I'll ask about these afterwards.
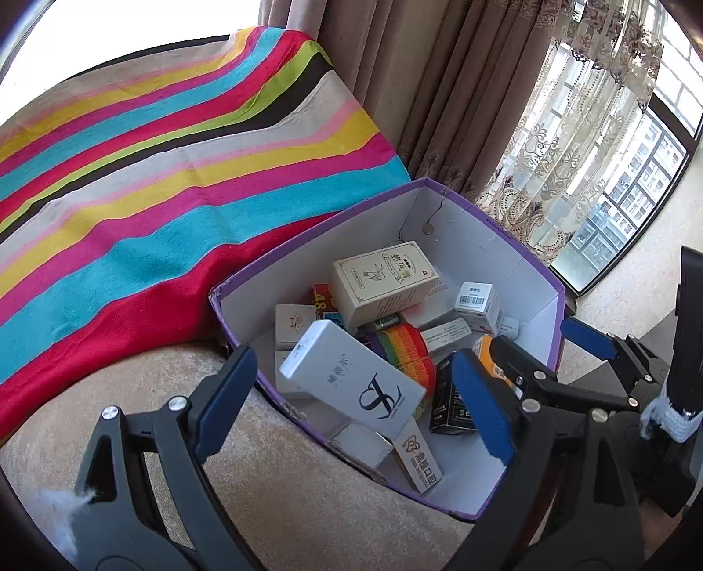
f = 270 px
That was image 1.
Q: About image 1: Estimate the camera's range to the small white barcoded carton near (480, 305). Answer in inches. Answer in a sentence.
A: The image puts the small white barcoded carton near (480, 305) at a depth of 11.0 in.
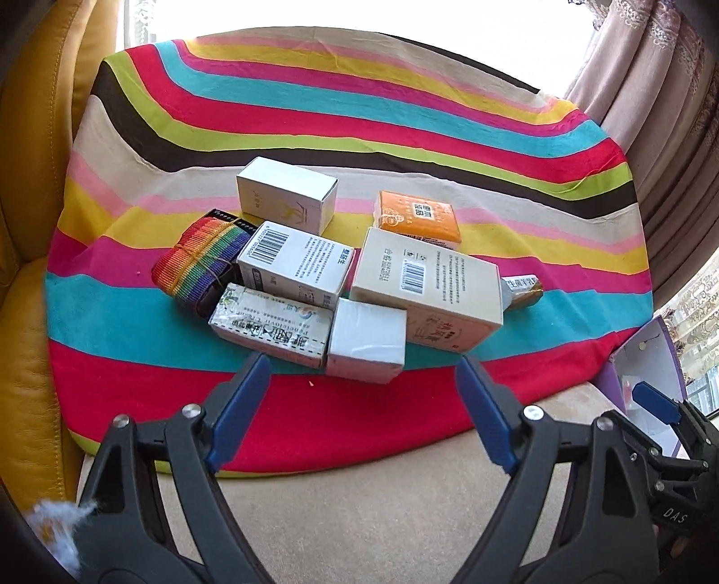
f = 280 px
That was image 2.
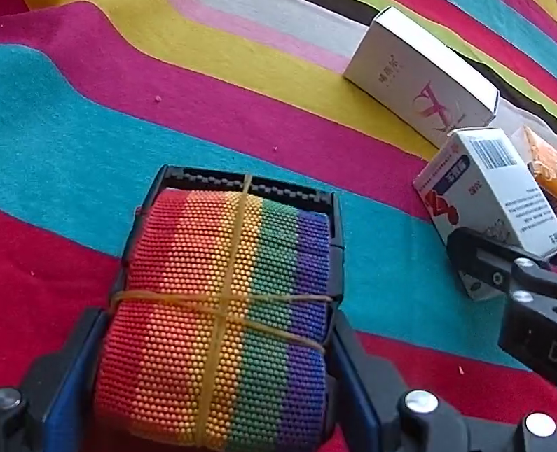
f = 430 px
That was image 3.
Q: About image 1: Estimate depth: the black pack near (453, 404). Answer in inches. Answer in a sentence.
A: From the lens, the black pack near (453, 404) is about 9.0 in away.
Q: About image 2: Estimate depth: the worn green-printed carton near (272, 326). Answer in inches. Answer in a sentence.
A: The range from the camera to the worn green-printed carton near (272, 326) is 6.1 in.
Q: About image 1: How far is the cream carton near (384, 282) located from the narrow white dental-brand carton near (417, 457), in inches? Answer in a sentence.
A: The straight-line distance between the cream carton near (384, 282) and the narrow white dental-brand carton near (417, 457) is 6.7 in.
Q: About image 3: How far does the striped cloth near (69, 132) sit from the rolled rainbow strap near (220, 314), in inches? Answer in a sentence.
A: Between the rolled rainbow strap near (220, 314) and the striped cloth near (69, 132), the distance is 4.0 in.
